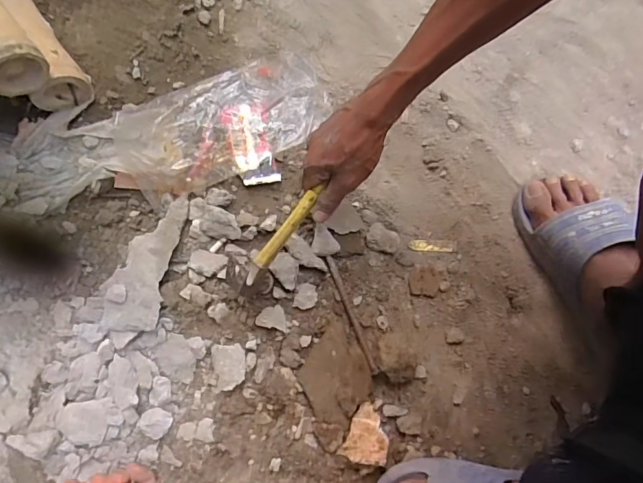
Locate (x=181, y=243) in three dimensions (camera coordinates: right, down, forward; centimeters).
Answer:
(-18.4, 0.2, 59.1)

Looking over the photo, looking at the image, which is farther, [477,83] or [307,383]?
[477,83]

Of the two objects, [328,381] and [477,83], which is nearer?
[328,381]

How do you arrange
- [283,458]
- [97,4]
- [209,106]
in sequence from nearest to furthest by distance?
[283,458] < [209,106] < [97,4]

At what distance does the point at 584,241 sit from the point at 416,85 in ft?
0.97

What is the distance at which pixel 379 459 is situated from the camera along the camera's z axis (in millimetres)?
517

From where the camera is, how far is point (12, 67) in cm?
51.5

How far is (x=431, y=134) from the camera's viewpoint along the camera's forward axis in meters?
0.63

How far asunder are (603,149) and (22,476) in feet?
2.74

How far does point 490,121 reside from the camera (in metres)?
0.62

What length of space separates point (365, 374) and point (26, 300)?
1.416 ft

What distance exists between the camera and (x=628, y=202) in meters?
0.61

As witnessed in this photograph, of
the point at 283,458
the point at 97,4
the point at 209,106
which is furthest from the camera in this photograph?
the point at 97,4

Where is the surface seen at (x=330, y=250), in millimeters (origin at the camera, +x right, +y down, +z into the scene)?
(12, 11, 570)

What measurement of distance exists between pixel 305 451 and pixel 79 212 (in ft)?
1.38

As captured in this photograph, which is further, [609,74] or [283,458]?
[609,74]

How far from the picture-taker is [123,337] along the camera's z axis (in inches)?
21.41

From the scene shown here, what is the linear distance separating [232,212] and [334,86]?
0.752 ft

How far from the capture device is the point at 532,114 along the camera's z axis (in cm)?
62.5

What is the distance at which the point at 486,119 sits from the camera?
624 millimetres

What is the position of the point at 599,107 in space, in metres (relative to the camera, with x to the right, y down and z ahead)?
(0.390, -0.187, 0.628)

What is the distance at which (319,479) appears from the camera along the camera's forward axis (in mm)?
537

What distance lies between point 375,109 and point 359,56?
0.27m
